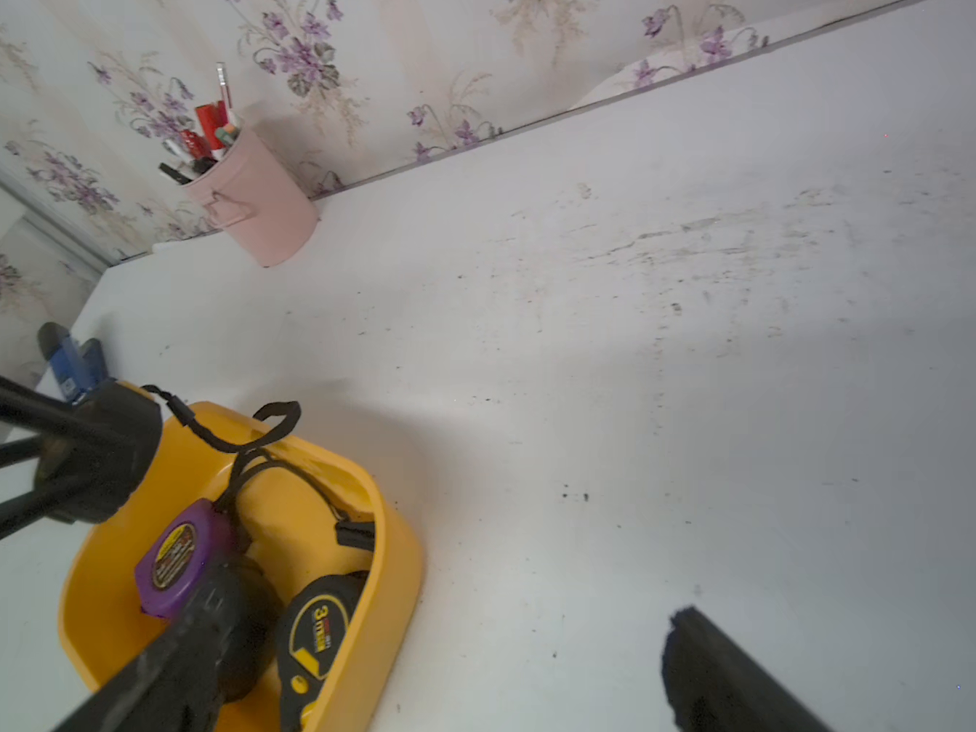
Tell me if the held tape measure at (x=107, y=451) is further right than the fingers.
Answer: nope
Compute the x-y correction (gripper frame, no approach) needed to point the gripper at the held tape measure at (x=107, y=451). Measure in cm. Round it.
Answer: left: 15 centimeters and down: 5 centimeters
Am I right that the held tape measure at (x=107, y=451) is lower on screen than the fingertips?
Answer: nope
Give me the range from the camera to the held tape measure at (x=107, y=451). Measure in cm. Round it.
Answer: 23 centimeters
